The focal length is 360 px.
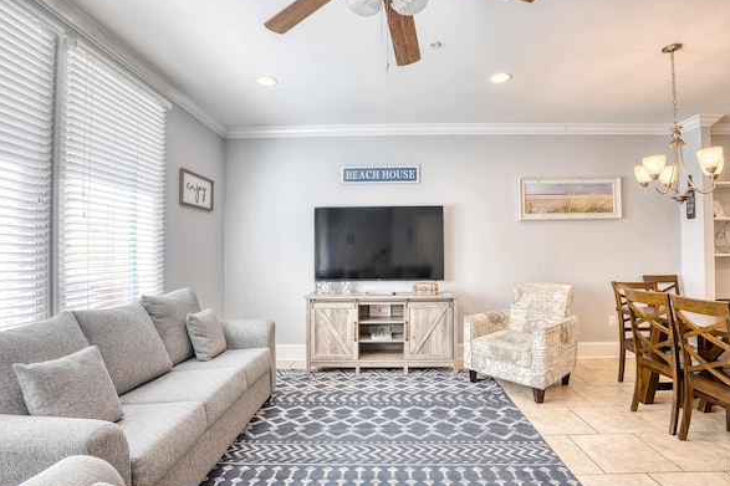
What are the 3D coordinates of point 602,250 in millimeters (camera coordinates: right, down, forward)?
(2728, 88, 4042)

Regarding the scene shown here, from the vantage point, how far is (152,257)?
3004 mm

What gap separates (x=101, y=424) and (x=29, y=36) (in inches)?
81.6

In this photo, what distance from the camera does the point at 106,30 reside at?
2.45 m

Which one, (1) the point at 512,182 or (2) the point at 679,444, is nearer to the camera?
(2) the point at 679,444

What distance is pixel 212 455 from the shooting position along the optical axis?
2008 millimetres

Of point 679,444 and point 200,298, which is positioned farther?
point 200,298

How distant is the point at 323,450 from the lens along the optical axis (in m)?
2.26

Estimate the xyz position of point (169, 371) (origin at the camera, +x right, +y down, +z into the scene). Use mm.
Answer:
(-1294, 853, 2417)

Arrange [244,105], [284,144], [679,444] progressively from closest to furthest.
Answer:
[679,444]
[244,105]
[284,144]

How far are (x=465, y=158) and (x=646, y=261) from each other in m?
2.37

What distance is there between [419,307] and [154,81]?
10.0ft

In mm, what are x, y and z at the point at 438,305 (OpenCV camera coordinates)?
(752, 636, 3630)

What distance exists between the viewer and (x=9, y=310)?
1.88m

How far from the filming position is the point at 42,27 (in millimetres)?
2080

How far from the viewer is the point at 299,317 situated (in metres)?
4.20

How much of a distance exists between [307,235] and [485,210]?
6.82 feet

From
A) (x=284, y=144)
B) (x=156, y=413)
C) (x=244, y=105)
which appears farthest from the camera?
(x=284, y=144)

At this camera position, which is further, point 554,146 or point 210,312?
point 554,146

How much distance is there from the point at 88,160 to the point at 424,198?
3.04m

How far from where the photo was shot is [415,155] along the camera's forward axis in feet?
13.7

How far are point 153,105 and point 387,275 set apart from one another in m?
2.69

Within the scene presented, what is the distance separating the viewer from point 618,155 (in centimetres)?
409
